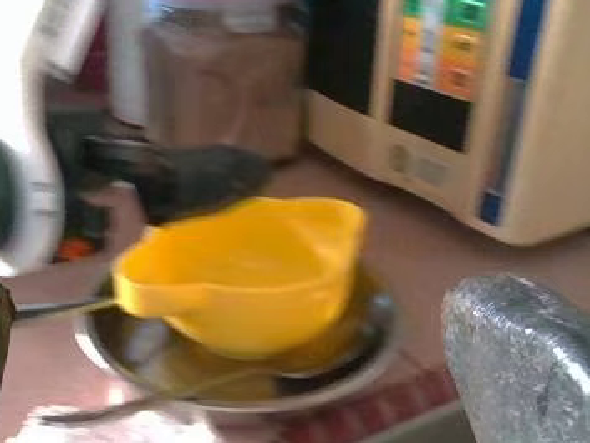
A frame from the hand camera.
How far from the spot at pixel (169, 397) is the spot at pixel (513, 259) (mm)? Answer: 264 millimetres
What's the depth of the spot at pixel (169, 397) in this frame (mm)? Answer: 276 millimetres
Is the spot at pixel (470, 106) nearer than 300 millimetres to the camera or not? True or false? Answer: false
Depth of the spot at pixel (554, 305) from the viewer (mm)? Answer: 84 millimetres
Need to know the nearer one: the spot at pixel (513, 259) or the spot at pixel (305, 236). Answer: the spot at pixel (305, 236)
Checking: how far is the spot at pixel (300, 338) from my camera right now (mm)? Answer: 325 millimetres
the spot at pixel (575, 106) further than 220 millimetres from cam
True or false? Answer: true
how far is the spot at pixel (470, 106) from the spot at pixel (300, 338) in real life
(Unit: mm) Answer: 187 millimetres
